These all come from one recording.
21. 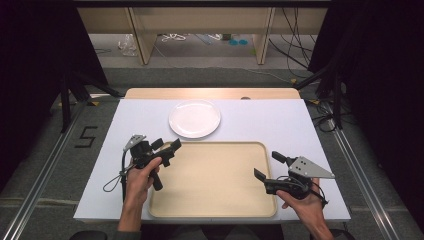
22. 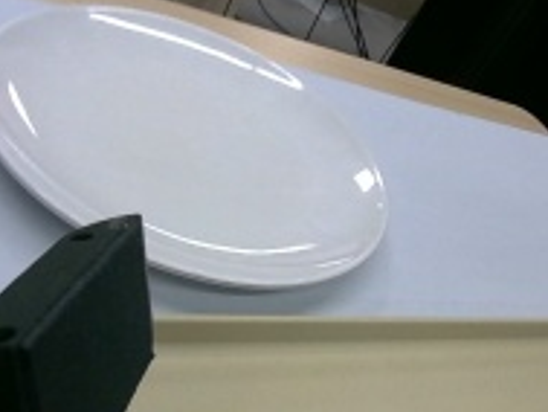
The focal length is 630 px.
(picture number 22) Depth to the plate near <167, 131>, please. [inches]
12.8 inches

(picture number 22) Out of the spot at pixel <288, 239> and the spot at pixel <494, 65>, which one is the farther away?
the spot at pixel <494, 65>

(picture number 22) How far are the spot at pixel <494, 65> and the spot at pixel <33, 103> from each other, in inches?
47.6 inches

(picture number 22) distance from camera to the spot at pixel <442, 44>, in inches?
54.3 inches

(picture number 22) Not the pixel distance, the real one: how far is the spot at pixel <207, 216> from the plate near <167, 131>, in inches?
2.4 inches

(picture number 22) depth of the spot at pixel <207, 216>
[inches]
11.4 inches

